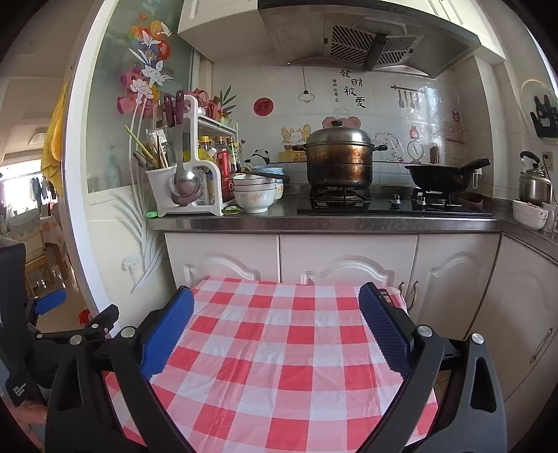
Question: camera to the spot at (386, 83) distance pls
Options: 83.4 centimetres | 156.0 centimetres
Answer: 83.4 centimetres

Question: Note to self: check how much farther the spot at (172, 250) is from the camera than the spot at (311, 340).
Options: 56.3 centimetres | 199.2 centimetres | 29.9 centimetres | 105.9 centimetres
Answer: 29.9 centimetres

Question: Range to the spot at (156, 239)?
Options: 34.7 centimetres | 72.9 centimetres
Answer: 72.9 centimetres

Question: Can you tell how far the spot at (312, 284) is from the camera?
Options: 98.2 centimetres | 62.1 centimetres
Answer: 62.1 centimetres

